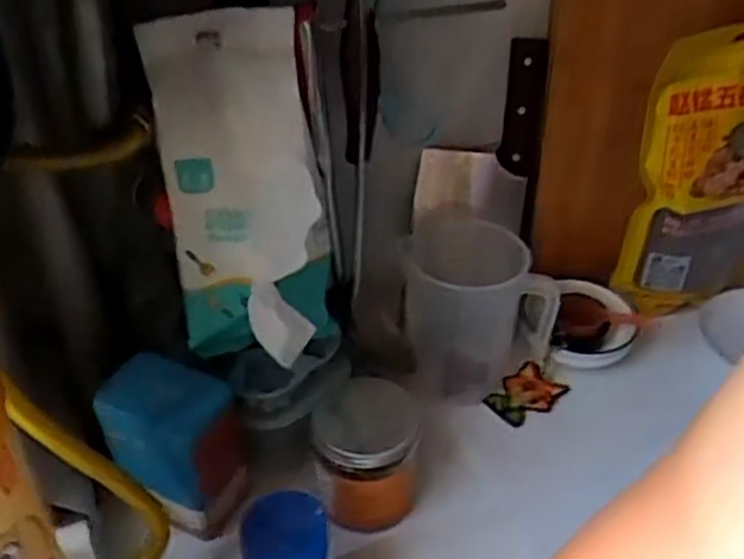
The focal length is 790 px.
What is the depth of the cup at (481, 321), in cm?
73.2
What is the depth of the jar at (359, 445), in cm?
63.7
